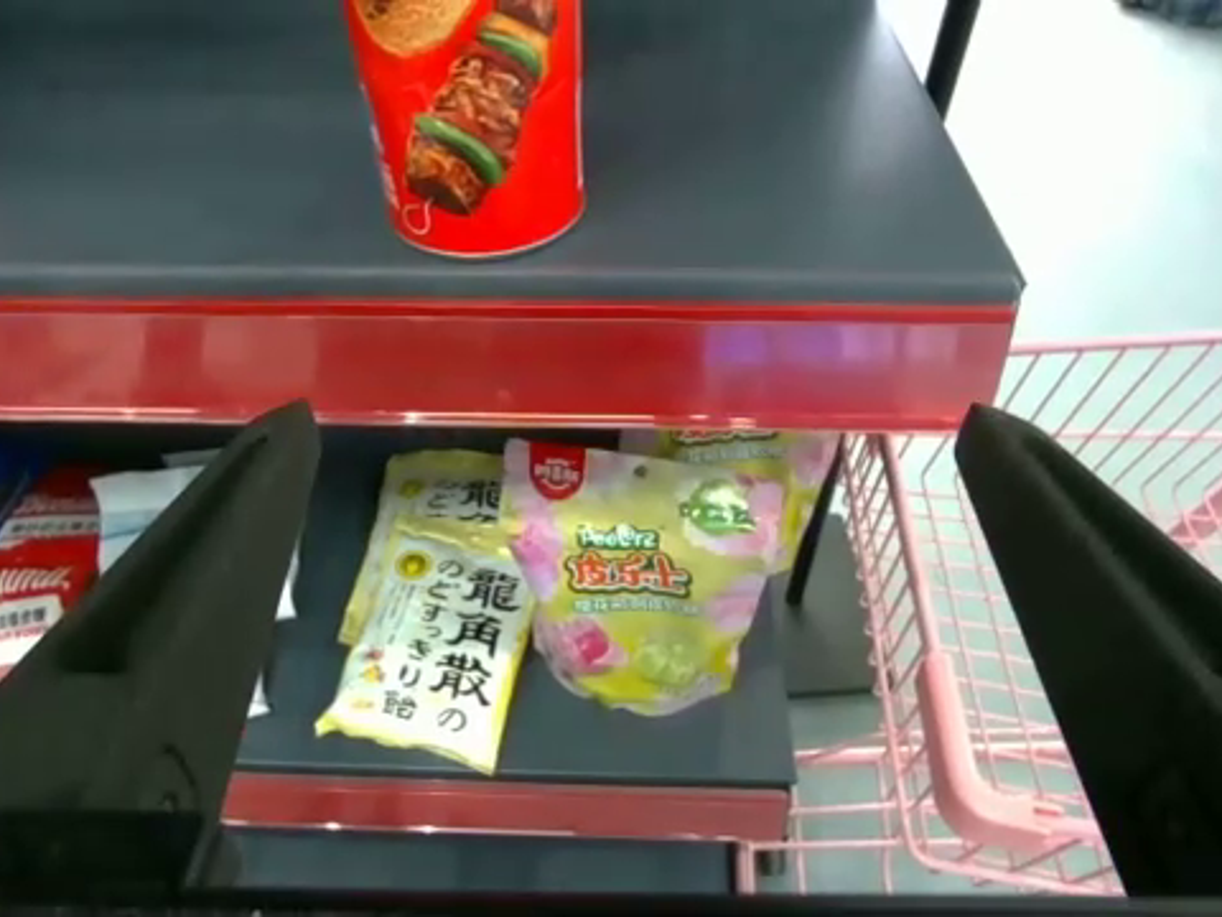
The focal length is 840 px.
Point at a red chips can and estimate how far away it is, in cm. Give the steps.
Location: (467, 62)
Edge pixels: (375, 129), (579, 124)
Apparent size = √((579 − 375)² + (129 − 124)²) = 204 px
True size ≈ 5.7 cm
Distance from the camera = focal length × true size / apparent size = 840 × 5.7 / 204 = 23.5 cm
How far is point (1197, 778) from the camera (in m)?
0.075
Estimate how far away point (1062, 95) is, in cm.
234.3
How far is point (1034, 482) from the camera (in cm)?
10.5
